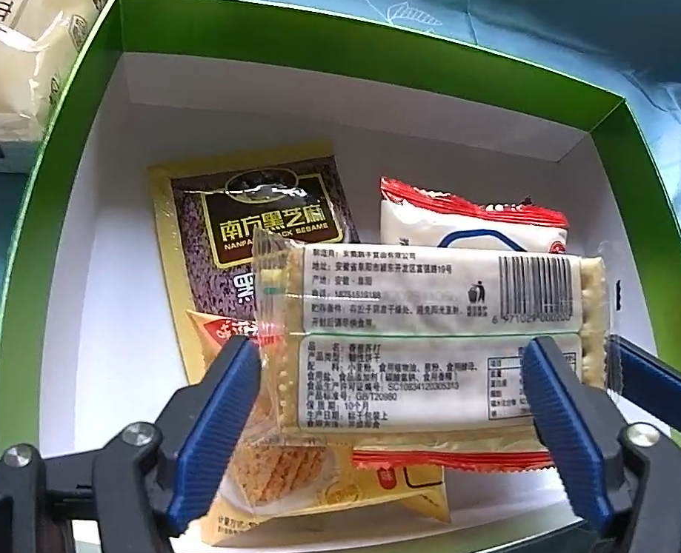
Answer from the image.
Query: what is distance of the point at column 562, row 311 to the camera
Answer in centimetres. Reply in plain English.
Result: The point at column 562, row 311 lies at roughly 12.5 centimetres from the camera.
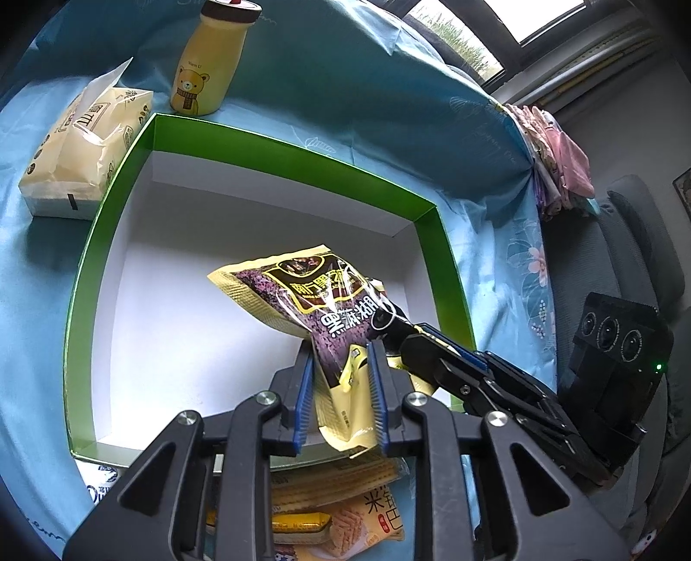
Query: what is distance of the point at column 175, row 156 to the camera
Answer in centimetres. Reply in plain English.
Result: The point at column 175, row 156 lies at roughly 15.2 centimetres from the camera.
